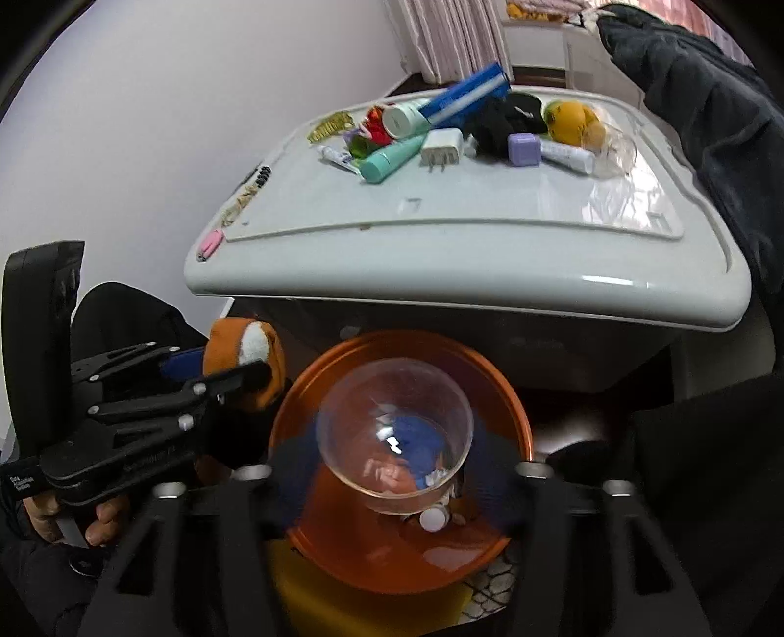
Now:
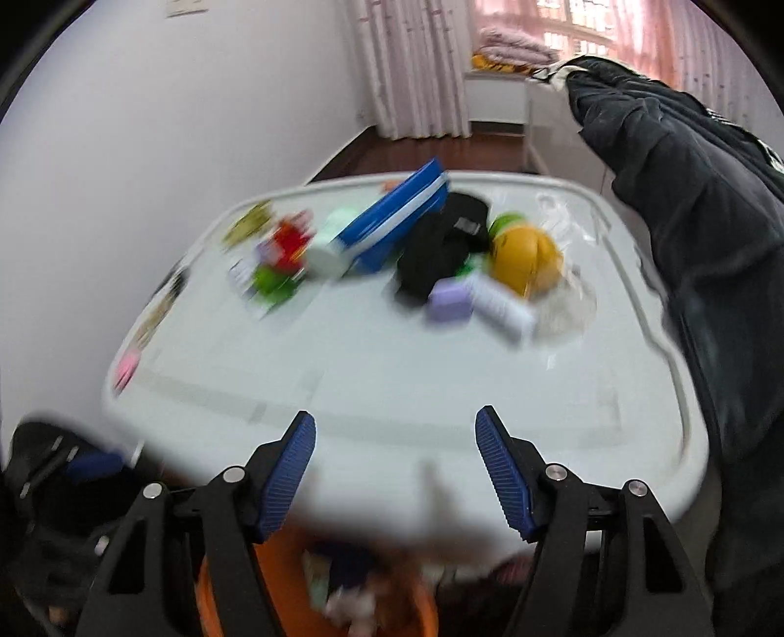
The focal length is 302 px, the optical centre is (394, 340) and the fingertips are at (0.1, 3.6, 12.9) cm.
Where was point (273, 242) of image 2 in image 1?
[363, 126]
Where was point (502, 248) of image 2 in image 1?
[557, 114]
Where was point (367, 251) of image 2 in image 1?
[447, 119]
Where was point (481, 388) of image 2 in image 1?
[558, 200]
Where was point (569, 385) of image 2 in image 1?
[626, 203]
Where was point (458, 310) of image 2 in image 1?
[532, 148]
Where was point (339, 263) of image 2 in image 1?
[423, 132]
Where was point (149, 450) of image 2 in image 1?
[245, 289]
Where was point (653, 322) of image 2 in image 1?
[685, 182]
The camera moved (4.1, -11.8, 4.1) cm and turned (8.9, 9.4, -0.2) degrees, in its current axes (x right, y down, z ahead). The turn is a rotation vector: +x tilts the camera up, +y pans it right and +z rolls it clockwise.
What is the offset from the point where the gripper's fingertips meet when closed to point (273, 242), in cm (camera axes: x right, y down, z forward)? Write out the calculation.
Match in image 1: (363, 126)
Lens distortion: too large to triangulate
Estimated depth ~ 30.4 cm
Right of the camera ~ -13.6 cm
Down from the camera ~ -10.9 cm
Offset = (right, down, depth) - fingertips = (-13.6, -10.9, 30.4) - (0.1, 3.6, 12.9) = (-13.7, -14.5, 17.5) cm
Is that point where the fingertips would close? no
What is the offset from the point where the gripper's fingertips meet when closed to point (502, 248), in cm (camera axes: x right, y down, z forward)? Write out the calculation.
Match in image 1: (557, 114)
Lens distortion: too large to triangulate
Estimated depth ~ 21.9 cm
Right of the camera ~ 8.4 cm
Down from the camera ~ -7.2 cm
Offset = (right, down, depth) - fingertips = (8.4, -7.2, 21.9) - (0.1, 3.6, 12.9) = (8.3, -10.8, 9.0) cm
Is that point where the fingertips would close? no
